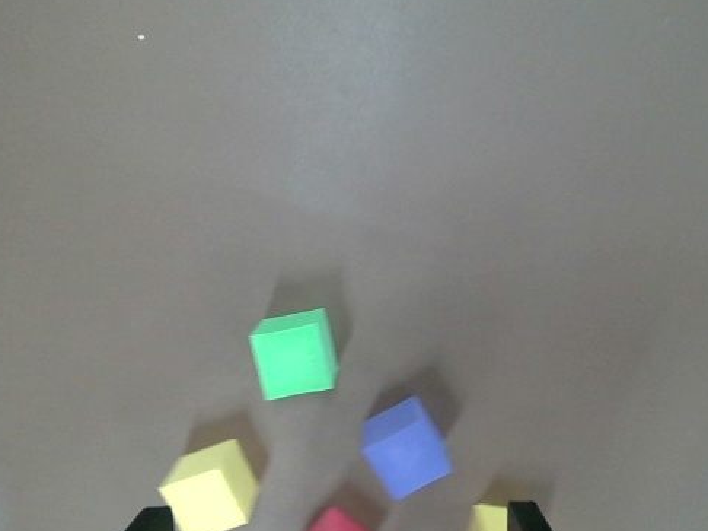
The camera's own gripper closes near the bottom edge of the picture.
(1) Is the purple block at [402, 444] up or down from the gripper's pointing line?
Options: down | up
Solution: down
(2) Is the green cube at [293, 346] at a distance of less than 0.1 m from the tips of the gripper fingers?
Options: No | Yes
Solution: No
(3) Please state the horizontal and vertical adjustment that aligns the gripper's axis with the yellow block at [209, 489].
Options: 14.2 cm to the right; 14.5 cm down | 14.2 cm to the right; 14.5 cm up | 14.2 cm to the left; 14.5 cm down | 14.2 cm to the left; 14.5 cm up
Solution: 14.2 cm to the left; 14.5 cm down
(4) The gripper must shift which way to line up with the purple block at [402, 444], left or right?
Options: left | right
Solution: right
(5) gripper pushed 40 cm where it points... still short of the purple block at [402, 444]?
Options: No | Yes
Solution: No
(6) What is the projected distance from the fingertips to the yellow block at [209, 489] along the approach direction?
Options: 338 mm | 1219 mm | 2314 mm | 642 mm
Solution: 338 mm
